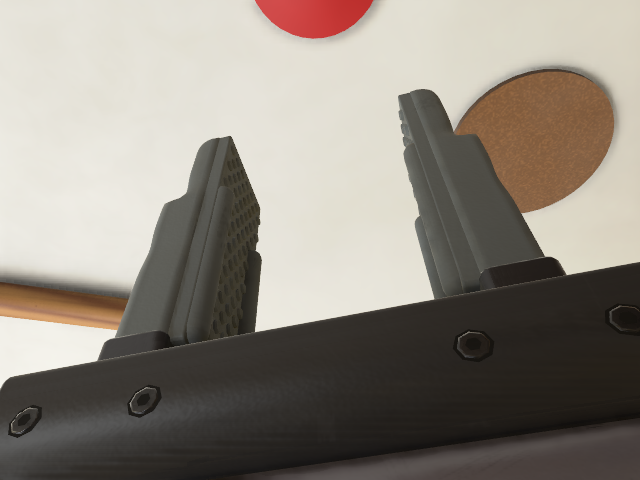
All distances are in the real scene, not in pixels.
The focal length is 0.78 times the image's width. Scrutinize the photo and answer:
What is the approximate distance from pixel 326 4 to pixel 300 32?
2.4cm

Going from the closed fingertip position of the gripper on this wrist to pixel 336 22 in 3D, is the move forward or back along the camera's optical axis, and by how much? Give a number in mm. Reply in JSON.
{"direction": "forward", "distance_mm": 160}

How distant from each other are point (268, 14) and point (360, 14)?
0.186 ft

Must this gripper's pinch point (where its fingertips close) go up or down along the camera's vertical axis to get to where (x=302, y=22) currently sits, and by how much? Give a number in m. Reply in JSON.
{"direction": "up", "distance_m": 0.109}

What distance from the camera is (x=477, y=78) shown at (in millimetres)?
344

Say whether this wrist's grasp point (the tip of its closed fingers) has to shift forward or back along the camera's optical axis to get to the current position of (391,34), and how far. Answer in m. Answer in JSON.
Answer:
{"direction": "forward", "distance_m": 0.172}

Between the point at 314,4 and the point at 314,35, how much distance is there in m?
0.020

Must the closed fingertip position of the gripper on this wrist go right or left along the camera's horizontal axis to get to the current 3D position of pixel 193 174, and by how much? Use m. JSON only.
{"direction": "left", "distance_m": 0.035}

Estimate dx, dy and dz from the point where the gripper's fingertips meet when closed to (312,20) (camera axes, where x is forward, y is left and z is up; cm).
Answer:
(15.8, 0.6, 11.0)

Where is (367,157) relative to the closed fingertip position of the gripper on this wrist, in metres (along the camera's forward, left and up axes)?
(0.230, -0.035, 0.037)

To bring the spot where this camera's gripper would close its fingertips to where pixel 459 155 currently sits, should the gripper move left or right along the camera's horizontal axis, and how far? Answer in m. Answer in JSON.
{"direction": "right", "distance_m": 0.029}

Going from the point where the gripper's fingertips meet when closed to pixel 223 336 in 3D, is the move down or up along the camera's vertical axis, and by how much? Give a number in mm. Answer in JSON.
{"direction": "down", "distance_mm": 46}

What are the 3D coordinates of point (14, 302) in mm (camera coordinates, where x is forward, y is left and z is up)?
(437, 266, -54)

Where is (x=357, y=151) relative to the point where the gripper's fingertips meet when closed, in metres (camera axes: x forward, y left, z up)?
(0.226, -0.027, 0.041)

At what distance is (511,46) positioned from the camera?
1.085ft

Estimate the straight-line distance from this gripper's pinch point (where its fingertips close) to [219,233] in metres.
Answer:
0.052

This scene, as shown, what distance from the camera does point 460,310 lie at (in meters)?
0.065

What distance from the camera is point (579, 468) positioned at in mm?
47

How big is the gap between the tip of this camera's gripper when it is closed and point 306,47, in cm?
20.3

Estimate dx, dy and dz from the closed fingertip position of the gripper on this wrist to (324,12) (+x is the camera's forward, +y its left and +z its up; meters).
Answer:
(0.154, -0.002, 0.114)
